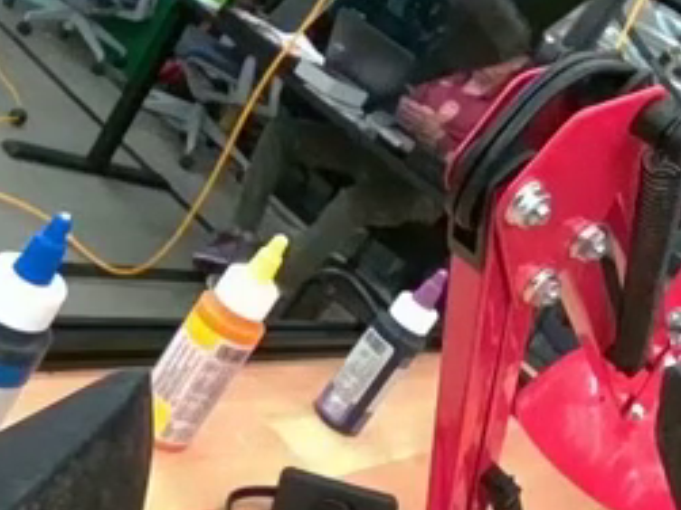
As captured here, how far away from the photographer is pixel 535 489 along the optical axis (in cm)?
68.7

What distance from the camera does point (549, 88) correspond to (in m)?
0.161

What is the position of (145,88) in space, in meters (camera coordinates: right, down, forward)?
(-0.621, -0.527, 2.758)

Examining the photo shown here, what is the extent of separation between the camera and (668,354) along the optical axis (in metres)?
0.393

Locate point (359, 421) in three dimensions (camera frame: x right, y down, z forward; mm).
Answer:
(12, 109, 576)

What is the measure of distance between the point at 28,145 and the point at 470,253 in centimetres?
283.6

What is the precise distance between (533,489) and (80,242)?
203.4 centimetres

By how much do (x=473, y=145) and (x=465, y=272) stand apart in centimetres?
3.2

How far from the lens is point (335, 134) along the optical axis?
7.138 ft

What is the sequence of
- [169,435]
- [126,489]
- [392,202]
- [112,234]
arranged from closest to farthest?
[126,489] → [169,435] → [392,202] → [112,234]

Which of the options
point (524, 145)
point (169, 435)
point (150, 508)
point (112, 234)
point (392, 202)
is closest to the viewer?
point (524, 145)

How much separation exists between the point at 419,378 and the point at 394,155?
4.434ft

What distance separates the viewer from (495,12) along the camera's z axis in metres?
0.602

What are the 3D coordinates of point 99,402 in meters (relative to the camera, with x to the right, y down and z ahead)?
(-0.026, 0.016, 0.093)

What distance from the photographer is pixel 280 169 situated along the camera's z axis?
2.401m

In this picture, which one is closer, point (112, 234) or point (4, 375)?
point (4, 375)

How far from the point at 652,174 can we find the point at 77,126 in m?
3.272

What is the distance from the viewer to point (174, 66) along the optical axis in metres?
3.386

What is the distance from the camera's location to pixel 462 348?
0.690 feet

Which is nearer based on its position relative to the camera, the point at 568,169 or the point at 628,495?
the point at 568,169

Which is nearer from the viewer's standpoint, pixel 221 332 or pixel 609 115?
pixel 609 115

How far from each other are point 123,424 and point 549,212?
0.106 meters

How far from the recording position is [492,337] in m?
0.208
